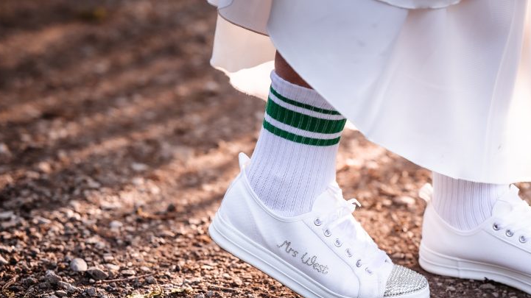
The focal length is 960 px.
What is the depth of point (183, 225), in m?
1.278
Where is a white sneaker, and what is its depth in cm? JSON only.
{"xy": [319, 253], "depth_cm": 103.3}
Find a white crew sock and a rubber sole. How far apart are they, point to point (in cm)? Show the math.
White crew sock: at (294, 149), depth ≈ 101.5 cm
Rubber sole: at (314, 288), depth ≈ 105.3 cm
Gap across the image ≈ 15.1 cm
Depth gap = 105.3 − 101.5 = 3.8 cm
Total distance = √(gap across the image² + depth gap²) = √(15.1² + 3.8²) = 15.6 cm
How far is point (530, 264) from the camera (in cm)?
109.5
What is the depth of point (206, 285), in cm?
113.2
